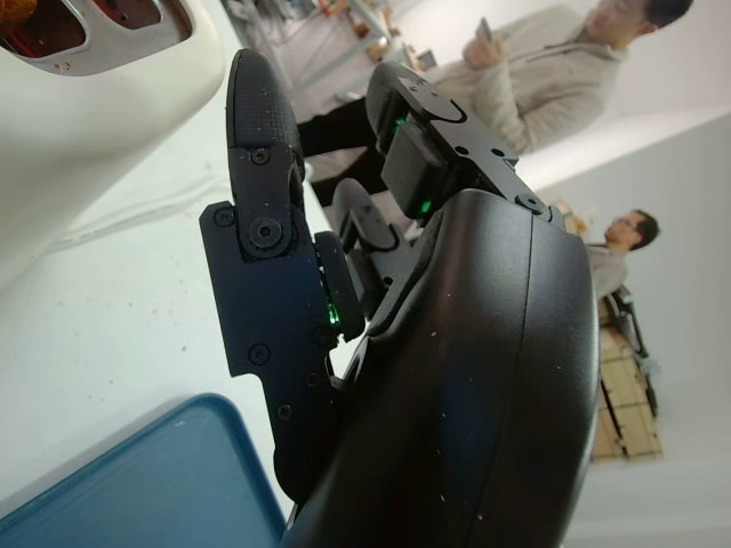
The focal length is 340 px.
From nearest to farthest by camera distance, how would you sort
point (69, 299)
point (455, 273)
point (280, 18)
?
point (455, 273) < point (69, 299) < point (280, 18)

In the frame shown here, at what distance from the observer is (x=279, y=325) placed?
0.069 m

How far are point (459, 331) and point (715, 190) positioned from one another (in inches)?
141.79

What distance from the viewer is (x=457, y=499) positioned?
5.0 centimetres

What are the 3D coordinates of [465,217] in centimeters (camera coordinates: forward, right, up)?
(7.1, 2.3, 1.0)

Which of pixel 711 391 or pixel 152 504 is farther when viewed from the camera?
pixel 711 391

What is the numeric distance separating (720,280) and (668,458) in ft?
4.612

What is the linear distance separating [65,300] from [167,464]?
123 mm

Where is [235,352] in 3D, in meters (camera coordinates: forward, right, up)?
(0.068, -0.023, -0.017)

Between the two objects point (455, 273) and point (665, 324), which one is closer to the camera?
point (455, 273)

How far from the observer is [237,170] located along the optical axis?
73 mm

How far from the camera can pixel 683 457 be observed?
2.507 m

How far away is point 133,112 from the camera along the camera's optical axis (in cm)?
9.2

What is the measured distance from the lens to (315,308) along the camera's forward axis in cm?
7.0

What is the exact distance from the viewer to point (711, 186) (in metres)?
2.447

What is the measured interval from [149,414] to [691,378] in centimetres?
365.8

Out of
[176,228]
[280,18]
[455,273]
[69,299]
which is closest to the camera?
[455,273]

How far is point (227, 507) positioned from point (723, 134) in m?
3.707

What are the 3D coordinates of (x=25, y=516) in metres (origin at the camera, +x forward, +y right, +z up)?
(0.161, -0.163, -0.124)

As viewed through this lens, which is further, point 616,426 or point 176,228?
point 616,426

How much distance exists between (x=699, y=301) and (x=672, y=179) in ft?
3.097

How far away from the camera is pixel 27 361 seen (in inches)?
7.23

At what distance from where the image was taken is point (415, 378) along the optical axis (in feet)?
0.187
